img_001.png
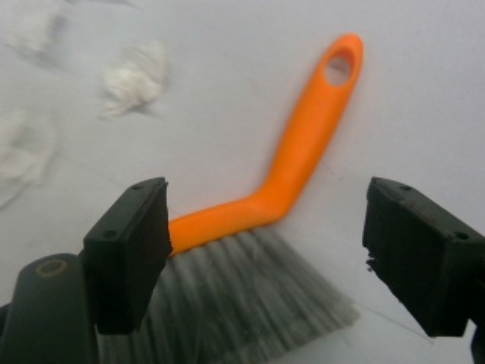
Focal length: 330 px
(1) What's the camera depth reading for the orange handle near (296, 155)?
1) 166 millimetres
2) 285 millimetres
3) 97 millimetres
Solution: 1
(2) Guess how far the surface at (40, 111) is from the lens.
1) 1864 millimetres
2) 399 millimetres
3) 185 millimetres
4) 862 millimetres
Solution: 3
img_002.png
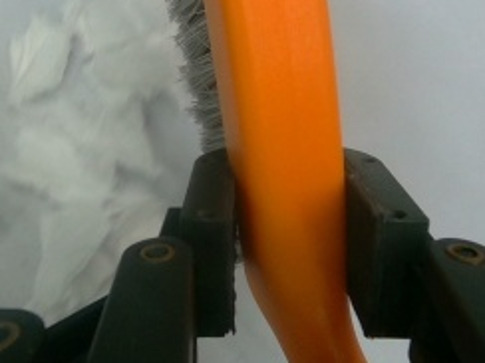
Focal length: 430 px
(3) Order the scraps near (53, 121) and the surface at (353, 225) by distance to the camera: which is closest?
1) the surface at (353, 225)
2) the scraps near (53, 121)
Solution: 1
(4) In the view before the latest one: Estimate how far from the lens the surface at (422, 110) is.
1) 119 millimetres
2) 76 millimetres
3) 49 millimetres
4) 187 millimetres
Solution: 4
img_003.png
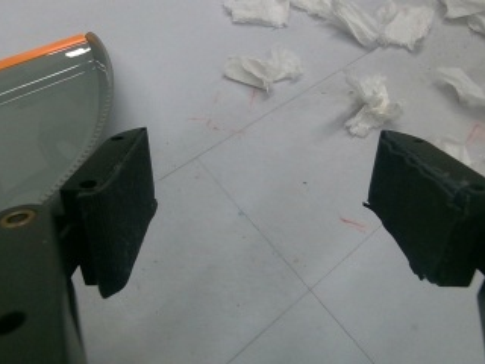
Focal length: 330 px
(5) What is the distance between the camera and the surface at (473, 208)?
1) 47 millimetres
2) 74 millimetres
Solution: 2
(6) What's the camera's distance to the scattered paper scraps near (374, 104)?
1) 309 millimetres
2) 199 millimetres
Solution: 2
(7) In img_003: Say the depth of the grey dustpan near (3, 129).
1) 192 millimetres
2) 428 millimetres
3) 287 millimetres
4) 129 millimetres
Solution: 1
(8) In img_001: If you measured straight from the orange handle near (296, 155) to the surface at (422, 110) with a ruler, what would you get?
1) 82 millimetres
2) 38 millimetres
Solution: 1
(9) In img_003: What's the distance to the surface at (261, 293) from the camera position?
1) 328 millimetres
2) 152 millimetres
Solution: 2
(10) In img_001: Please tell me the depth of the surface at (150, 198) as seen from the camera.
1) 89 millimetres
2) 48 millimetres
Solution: 1
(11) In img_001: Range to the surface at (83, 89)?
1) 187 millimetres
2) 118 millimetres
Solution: 1
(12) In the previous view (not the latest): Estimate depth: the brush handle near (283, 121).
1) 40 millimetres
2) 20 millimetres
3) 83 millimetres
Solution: 3
